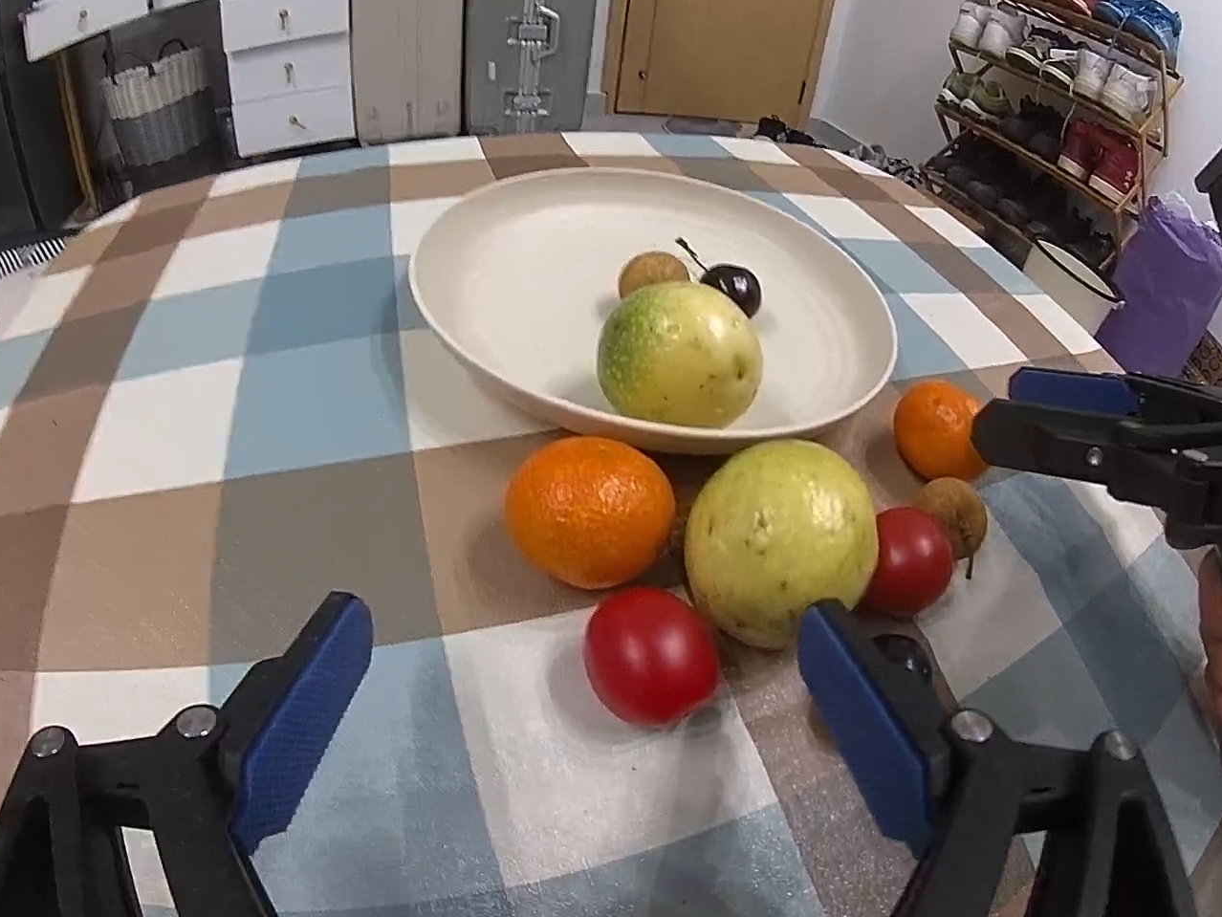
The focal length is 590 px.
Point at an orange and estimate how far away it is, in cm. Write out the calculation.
Pixel: (590, 505)
Edge pixels: (516, 473), (664, 548)
Size in pixels = √((664 - 516)² + (548 - 473)²) = 166 px
Actual size ≈ 3.9 cm
Distance = focal length × actual size / size in pixels = 590 × 3.9 / 166 = 13.9 cm
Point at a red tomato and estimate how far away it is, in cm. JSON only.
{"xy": [648, 656], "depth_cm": 11.2}
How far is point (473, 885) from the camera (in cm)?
9.5
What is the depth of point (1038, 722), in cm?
12.3
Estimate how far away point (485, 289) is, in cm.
23.4
